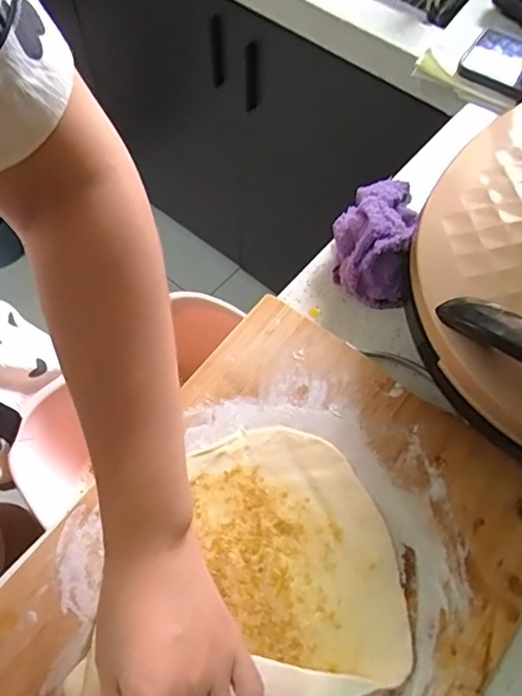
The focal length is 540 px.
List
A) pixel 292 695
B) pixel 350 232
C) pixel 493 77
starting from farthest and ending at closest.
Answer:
pixel 493 77, pixel 350 232, pixel 292 695

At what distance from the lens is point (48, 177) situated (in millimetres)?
265

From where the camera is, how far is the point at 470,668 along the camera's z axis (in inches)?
14.47

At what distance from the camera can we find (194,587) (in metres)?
0.305

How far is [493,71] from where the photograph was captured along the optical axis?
0.674m

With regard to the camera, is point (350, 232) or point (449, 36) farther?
point (449, 36)

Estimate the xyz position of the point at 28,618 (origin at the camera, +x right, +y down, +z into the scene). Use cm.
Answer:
(-16.6, 19.4, 36.9)

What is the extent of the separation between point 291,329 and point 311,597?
8.66 inches

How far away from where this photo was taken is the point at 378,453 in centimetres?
43.6

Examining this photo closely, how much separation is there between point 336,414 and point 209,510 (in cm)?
13.0

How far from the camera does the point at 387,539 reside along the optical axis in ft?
1.304

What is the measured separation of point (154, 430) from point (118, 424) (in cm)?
2.0

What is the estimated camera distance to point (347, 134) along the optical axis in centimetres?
101.8

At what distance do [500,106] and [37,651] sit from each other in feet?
2.346

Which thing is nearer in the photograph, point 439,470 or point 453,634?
point 453,634

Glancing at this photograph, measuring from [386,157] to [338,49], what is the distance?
0.911 feet

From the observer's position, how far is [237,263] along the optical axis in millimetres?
1542

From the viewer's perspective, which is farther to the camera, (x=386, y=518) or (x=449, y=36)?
(x=449, y=36)

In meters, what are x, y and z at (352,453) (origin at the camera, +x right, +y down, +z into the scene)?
(0.073, 0.085, 0.432)

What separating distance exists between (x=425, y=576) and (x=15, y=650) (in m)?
0.296

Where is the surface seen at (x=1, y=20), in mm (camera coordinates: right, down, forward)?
(-103, -130, 212)

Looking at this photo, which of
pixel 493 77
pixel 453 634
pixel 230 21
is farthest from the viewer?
pixel 230 21

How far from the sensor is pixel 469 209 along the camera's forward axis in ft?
1.471
